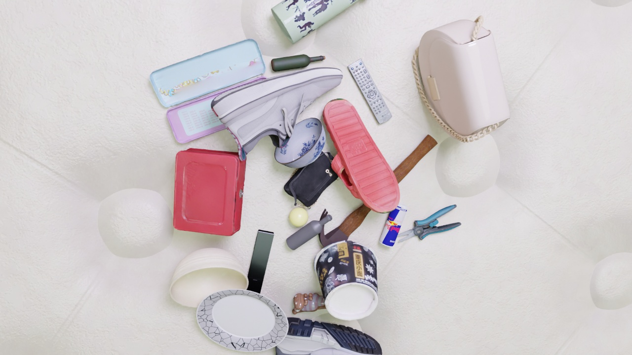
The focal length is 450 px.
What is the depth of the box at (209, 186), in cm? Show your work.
Edges: (210, 150), (210, 234)
True span across the line of sight ~ 16.2 cm
Apparent span = 234 - 150 = 84 px
Distance from the camera = focal length * true span / apparent span = 450 * 16.2 / 84 = 86.8 cm
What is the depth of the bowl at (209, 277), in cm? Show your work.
Edges: (169, 293), (242, 265)
True span across the line of sight ~ 15.5 cm
Apparent span = sqrt((242 - 169)**2 + (293 - 265)**2) = 78 px
Distance from the camera = focal length * true span / apparent span = 450 * 15.5 / 78 = 89.4 cm
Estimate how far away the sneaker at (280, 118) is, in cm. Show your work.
Edges: (220, 121), (342, 72)
True span across the line of sight ~ 24.4 cm
Apparent span = sqrt((342 - 220)**2 + (121 - 72)**2) = 131 px
Distance from the camera = focal length * true span / apparent span = 450 * 24.4 / 131 = 83.8 cm
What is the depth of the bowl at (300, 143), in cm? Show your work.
Edges: (320, 120), (283, 164)
True span across the line of sight ~ 11.2 cm
Apparent span = sqrt((320 - 283)**2 + (164 - 120)**2) = 57 px
Distance from the camera = focal length * true span / apparent span = 450 * 11.2 / 57 = 88.4 cm
